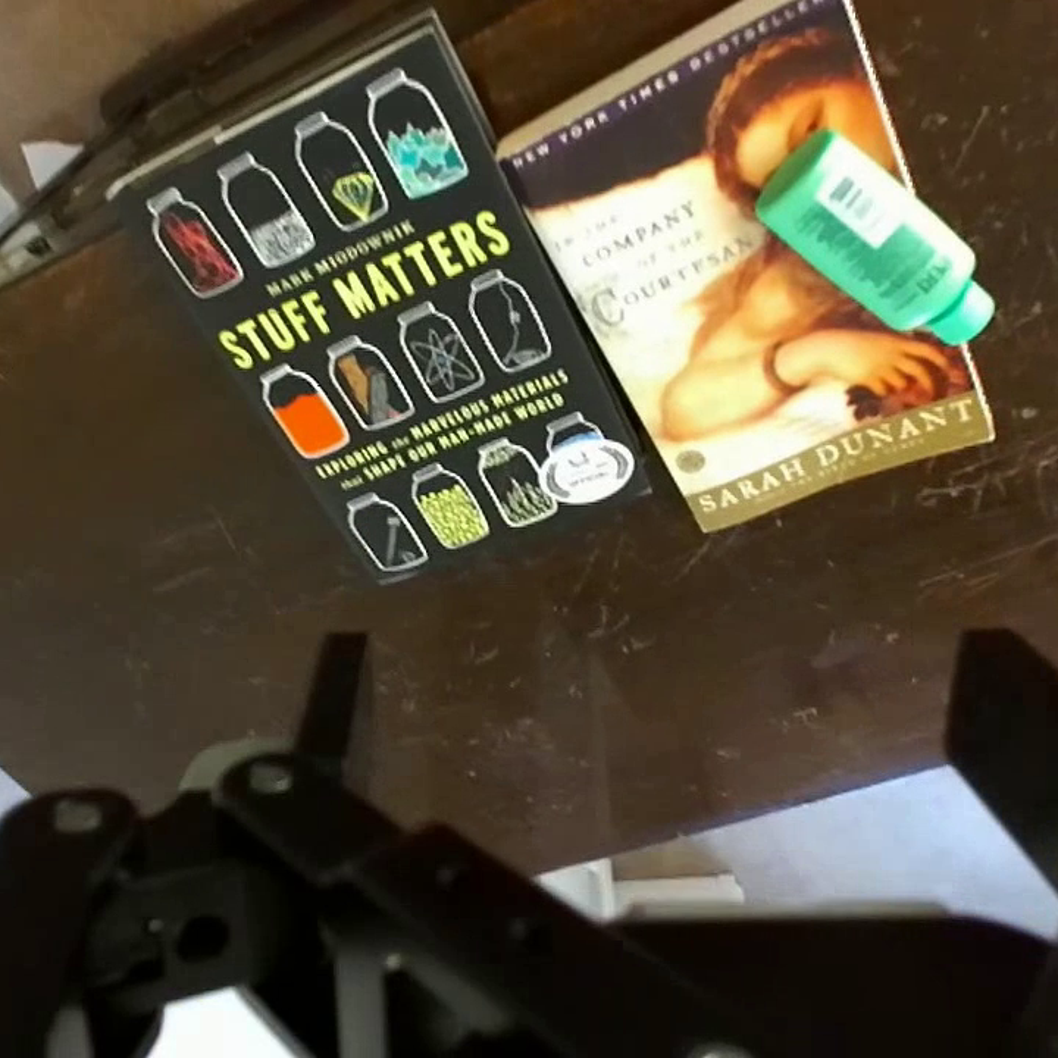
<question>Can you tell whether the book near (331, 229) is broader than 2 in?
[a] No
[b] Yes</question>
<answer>b</answer>
